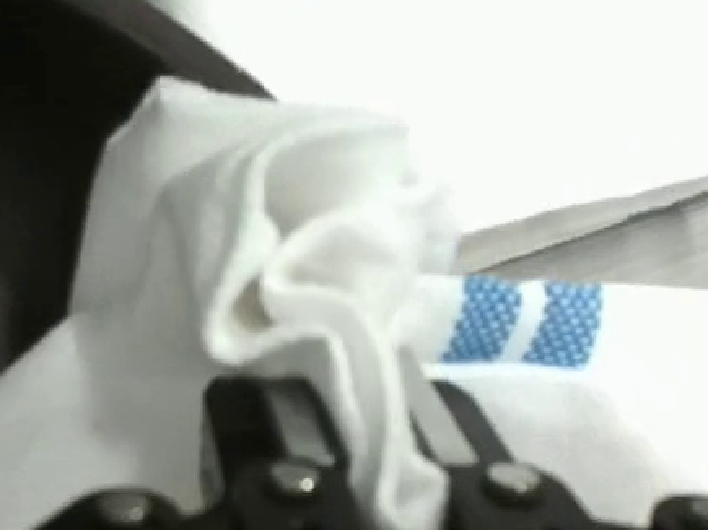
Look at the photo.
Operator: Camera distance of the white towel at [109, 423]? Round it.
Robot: The depth is 16 cm.
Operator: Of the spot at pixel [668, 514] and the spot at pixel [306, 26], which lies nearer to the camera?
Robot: It looks like the spot at pixel [668, 514] is nearer.
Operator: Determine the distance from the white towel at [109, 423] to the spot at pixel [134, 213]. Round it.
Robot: 3 cm
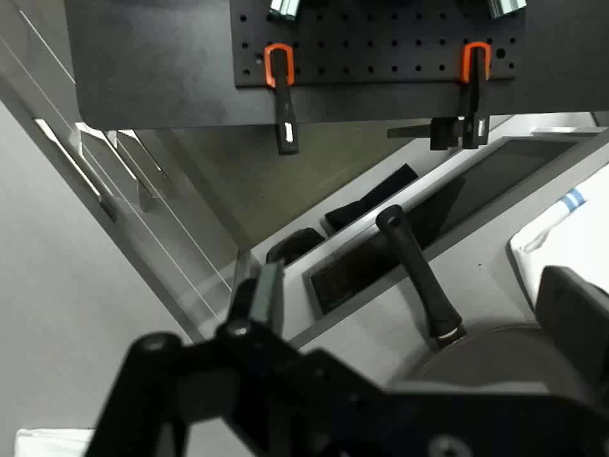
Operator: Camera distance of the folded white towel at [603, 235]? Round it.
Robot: The depth is 58 cm.
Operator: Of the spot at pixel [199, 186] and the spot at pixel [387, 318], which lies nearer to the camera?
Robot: It looks like the spot at pixel [387, 318] is nearer.
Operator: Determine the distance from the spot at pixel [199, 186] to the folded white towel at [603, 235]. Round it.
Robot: 102 cm
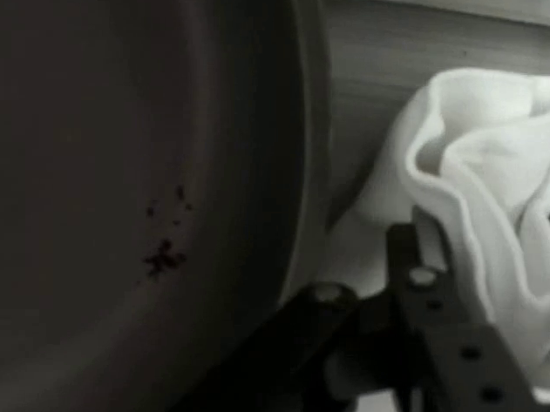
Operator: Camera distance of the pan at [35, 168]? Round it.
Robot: The depth is 22 cm.
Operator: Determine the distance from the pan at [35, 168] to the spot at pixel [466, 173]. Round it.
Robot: 14 cm
